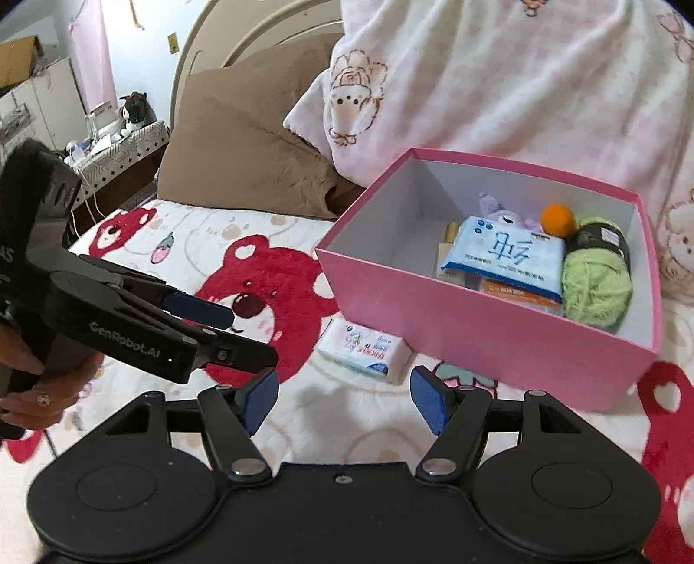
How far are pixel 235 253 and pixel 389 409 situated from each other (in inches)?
13.19

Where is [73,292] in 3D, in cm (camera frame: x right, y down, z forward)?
(-10.8, -0.3, 9.5)

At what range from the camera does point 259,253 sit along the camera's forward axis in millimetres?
458

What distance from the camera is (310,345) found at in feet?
1.100

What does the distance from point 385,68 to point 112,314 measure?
1.283 ft

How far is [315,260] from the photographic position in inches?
16.41

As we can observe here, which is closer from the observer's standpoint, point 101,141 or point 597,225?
point 597,225

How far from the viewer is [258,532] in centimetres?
4.0

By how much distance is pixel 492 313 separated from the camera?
198 millimetres

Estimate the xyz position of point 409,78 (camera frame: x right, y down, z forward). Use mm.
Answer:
(76, -261, 310)

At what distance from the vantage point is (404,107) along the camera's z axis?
13.21 inches

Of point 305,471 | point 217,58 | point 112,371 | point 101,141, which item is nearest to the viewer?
point 305,471

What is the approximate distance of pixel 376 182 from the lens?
1.036 ft

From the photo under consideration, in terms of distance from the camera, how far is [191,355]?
0.394 feet

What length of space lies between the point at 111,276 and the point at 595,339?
301 millimetres

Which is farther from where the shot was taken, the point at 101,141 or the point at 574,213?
the point at 101,141

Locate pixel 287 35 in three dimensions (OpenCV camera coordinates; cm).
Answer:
(-11.8, -54.2, 48.8)

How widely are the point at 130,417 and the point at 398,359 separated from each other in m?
0.245

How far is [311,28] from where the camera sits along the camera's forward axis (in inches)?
17.98

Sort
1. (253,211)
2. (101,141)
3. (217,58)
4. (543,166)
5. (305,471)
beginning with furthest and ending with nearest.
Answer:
(101,141), (217,58), (253,211), (543,166), (305,471)

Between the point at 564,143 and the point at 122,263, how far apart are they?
748 mm

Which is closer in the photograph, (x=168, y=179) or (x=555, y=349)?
(x=555, y=349)

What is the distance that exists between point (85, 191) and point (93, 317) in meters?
1.352
